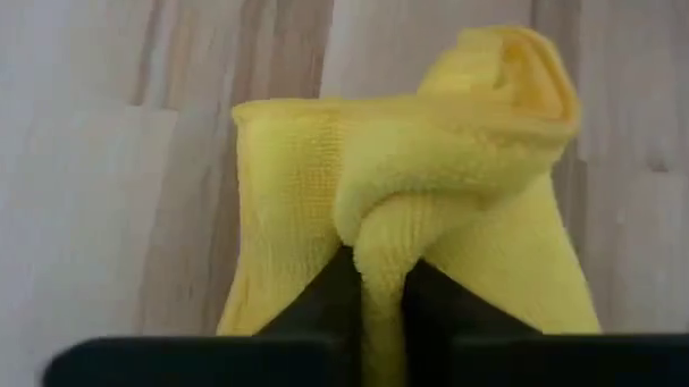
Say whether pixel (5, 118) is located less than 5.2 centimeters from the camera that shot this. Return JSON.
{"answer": false}
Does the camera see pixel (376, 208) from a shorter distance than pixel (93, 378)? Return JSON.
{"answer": false}
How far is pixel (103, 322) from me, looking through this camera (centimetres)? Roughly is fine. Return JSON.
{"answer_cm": 10}
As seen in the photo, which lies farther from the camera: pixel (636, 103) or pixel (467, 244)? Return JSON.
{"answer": "pixel (636, 103)"}
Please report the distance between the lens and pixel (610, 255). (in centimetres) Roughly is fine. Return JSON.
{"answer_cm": 11}
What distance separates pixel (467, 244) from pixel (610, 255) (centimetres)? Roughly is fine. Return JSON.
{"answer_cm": 5}
